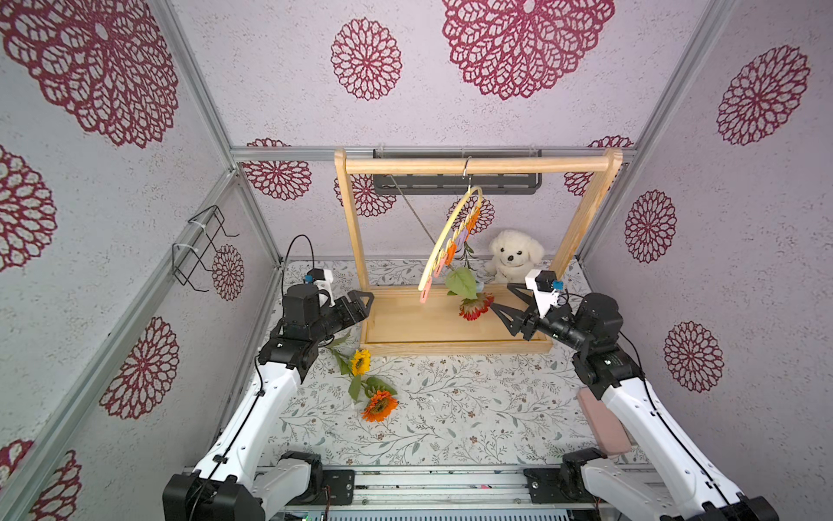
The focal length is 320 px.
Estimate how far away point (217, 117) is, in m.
0.86
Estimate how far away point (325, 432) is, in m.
0.84
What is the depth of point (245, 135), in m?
0.92
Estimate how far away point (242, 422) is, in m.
0.45
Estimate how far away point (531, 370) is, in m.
0.95
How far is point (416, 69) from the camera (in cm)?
79.5
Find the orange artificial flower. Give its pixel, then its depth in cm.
(382, 403), 84.4 cm
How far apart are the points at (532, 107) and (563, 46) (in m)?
0.14
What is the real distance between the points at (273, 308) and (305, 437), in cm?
47.1
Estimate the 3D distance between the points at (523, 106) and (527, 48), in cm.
12.8
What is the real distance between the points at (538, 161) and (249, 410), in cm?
65.3
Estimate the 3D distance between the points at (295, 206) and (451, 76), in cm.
63.5
